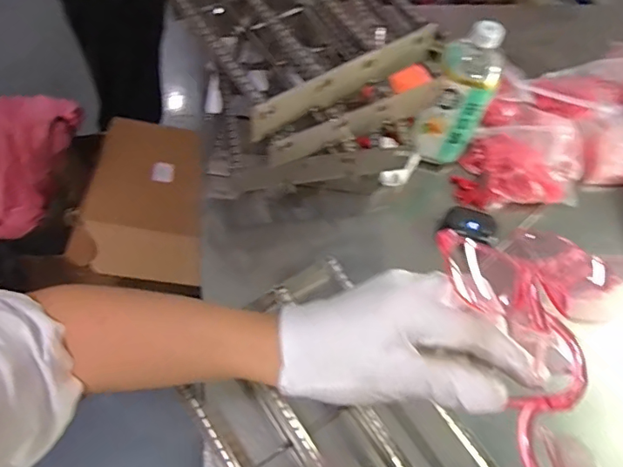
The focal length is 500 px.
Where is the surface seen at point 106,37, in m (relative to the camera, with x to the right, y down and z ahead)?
(-0.394, -0.378, 0.939)

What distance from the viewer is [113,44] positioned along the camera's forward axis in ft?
3.17

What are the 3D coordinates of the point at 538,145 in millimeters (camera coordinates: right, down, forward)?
(352, -138, 814)

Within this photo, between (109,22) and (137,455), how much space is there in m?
0.98

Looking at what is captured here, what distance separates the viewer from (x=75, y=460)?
1147 millimetres

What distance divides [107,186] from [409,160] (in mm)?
569

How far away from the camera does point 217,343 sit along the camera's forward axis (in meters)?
0.31

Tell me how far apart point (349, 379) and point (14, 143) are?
2.613ft

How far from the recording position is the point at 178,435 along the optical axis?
1.22 meters

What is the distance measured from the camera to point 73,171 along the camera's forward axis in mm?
904

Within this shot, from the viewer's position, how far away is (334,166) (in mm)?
672

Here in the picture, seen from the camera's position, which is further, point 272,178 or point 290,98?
point 272,178

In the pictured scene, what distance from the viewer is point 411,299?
0.28m

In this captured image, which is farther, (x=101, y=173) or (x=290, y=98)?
(x=101, y=173)

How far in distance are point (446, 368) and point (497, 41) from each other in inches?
19.75

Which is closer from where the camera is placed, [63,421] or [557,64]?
[63,421]

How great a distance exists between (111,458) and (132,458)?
0.05m

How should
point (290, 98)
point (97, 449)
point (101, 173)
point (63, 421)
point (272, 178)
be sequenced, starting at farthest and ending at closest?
point (97, 449) → point (101, 173) → point (272, 178) → point (290, 98) → point (63, 421)

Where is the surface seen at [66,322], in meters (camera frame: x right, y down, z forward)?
(-0.181, 0.066, 0.359)

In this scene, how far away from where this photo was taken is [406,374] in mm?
274

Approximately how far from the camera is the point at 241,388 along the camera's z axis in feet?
2.00

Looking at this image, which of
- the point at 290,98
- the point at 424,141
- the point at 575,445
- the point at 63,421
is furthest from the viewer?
the point at 424,141

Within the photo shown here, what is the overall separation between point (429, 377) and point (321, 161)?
16.58 inches
